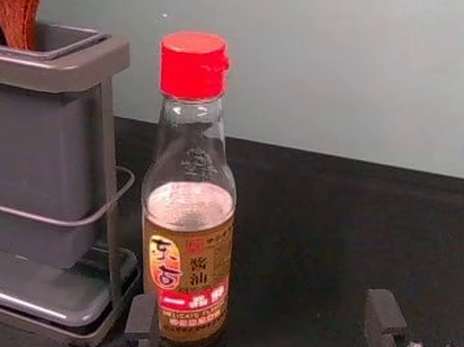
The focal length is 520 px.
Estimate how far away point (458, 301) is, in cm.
34.4
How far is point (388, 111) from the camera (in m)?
0.784
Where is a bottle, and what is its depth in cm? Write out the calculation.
Position in the image: (189, 195)
Opposite edges: (142, 193), (235, 193)
Span in pixels = 235 − 142 = 93 px
Real span ≈ 4.5 cm
Distance from the camera = focal length × real span ÷ span in pixels = 520 × 4.5 ÷ 93 = 25.2 cm
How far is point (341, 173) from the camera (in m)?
0.473
